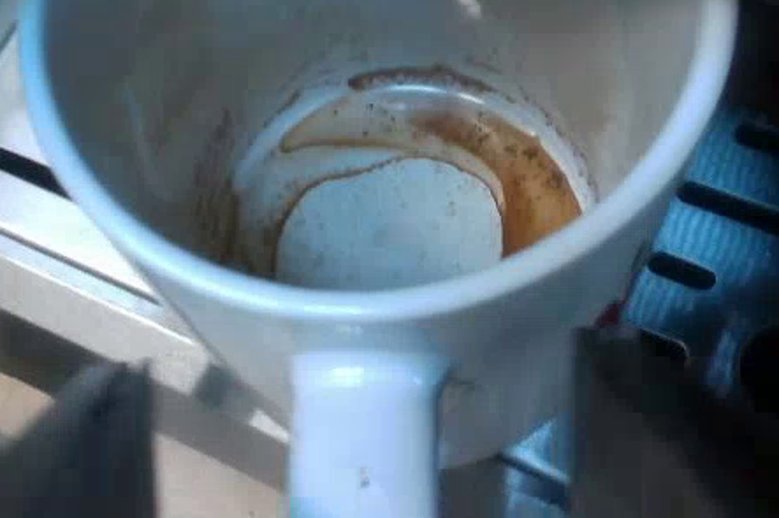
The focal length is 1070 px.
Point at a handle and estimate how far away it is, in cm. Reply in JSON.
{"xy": [364, 415], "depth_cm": 11.6}
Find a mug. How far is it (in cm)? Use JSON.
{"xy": [377, 37], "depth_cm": 18.7}
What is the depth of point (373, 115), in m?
0.20
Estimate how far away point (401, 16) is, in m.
0.18
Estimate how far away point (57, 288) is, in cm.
22.1
